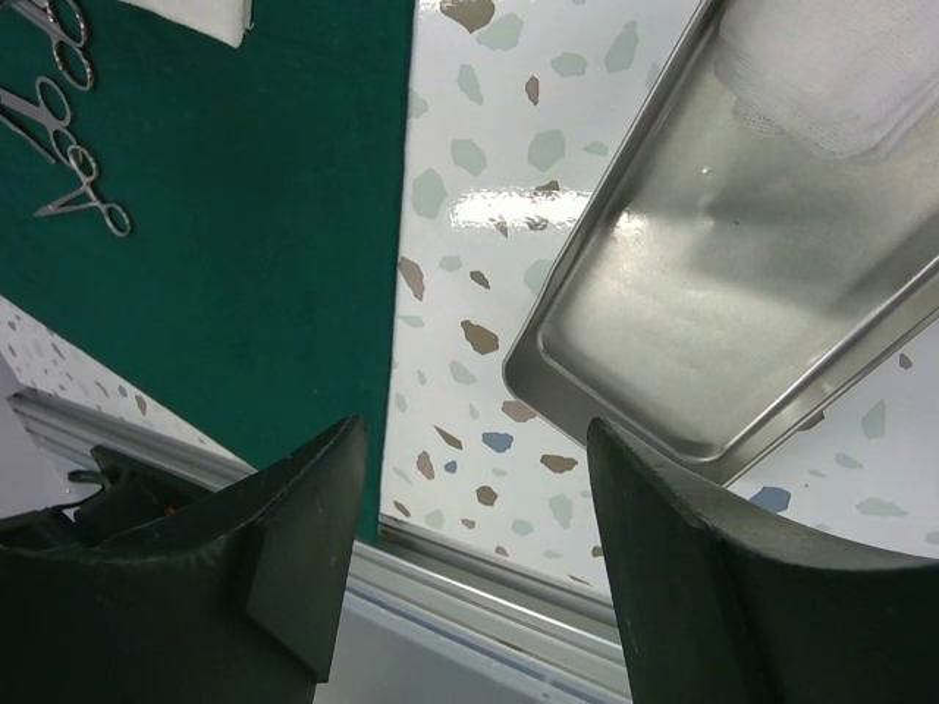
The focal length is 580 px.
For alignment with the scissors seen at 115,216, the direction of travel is left.
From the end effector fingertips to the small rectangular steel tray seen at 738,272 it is ten centimetres.
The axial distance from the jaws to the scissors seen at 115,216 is twenty-two centimetres.
